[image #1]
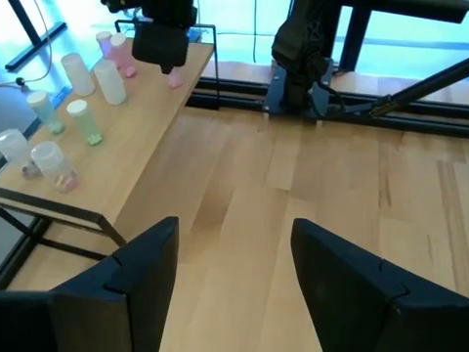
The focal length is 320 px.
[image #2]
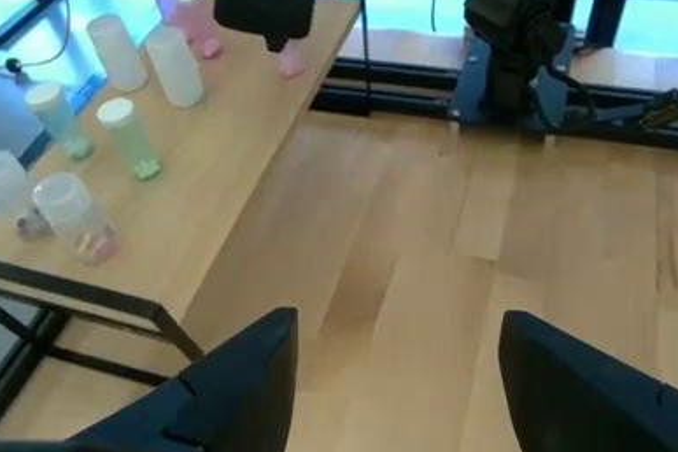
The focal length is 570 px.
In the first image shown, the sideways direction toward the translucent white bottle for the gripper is left.
